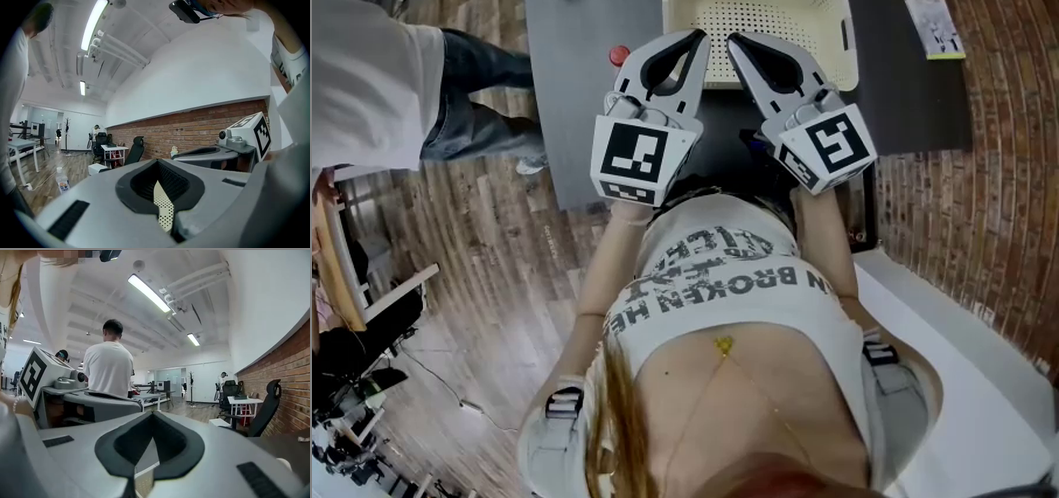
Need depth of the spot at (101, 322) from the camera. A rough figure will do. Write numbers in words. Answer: three hundred six centimetres
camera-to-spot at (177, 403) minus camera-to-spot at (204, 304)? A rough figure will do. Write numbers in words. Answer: two hundred eighty-one centimetres
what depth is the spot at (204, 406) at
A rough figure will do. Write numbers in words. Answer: three hundred eighty-one centimetres
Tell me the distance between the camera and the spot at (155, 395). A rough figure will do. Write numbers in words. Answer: two hundred seventy-nine centimetres
